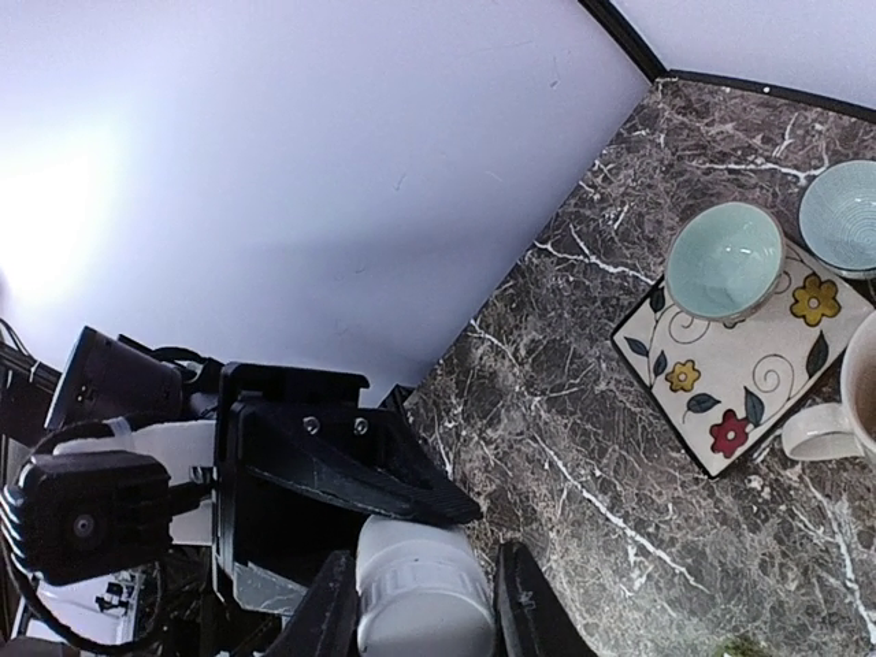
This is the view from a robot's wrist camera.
**By the rule that equal-sized things look smaller with distance, which of two equal-sized objects at these positions would seem largest, the flowered tile at x=726, y=382 or the cream mug at x=823, y=431? Return JSON.**
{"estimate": "the cream mug"}

**Assuming x increases rightward, does the flowered tile at x=726, y=382 have a smaller x-coordinate than the image's centre pixel? Return JSON.**
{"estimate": "no"}

